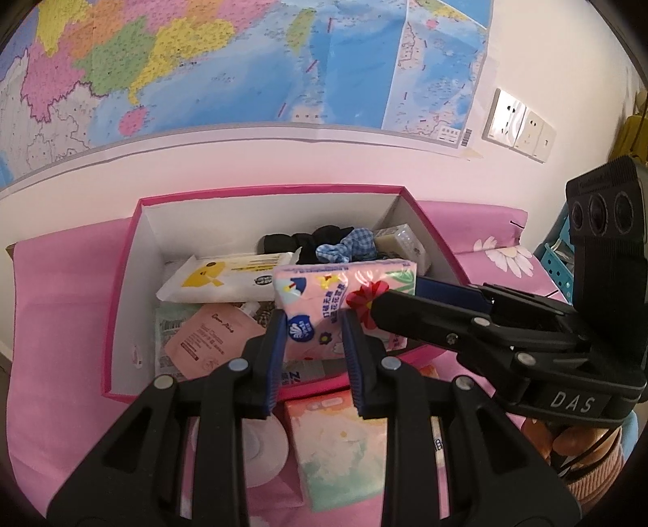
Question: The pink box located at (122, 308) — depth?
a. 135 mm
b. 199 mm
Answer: a. 135 mm

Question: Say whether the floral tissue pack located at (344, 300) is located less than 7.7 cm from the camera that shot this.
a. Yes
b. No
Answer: b. No

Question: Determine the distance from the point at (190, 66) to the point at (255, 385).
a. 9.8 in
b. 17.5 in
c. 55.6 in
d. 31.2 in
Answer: a. 9.8 in

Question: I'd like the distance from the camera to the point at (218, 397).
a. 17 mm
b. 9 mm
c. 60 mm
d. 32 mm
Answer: c. 60 mm

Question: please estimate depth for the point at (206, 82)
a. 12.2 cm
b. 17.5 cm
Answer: b. 17.5 cm

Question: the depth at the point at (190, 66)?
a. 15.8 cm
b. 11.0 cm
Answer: a. 15.8 cm

